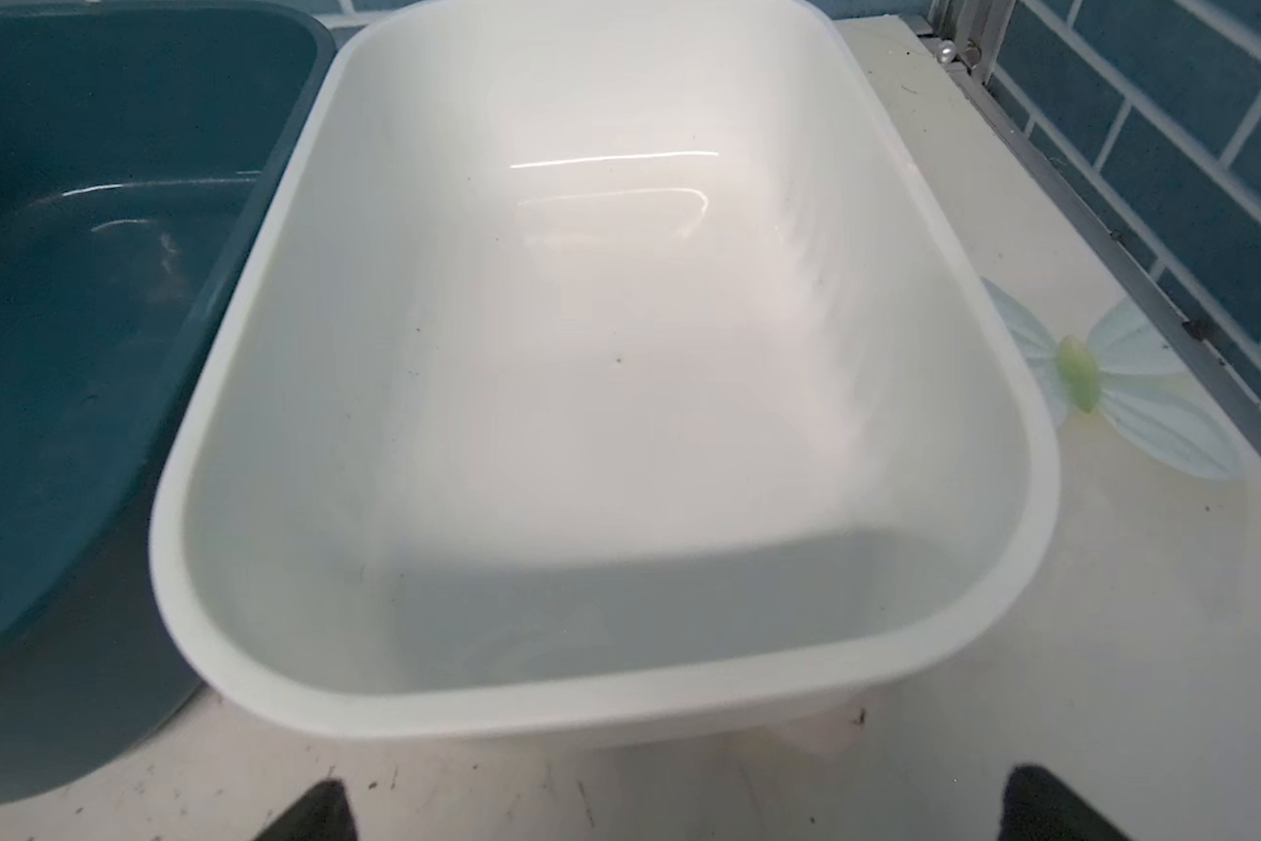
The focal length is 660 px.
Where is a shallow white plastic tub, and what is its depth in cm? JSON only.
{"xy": [612, 459], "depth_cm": 19.9}
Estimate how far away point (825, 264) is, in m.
0.227
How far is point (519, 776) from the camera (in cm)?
15.0
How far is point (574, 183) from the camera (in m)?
0.280
